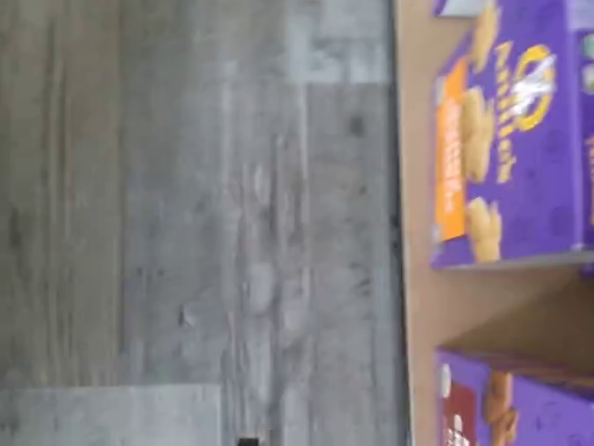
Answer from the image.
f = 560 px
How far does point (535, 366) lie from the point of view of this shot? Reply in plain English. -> 292 mm or so.
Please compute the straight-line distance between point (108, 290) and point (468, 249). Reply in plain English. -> My estimate is 287 mm.
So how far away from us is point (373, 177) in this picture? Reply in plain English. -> Estimated at 468 mm.
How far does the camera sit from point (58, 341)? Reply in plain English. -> I'd estimate 445 mm.
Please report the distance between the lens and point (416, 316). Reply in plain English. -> Maybe 390 mm.
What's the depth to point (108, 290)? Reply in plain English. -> Its depth is about 450 mm.
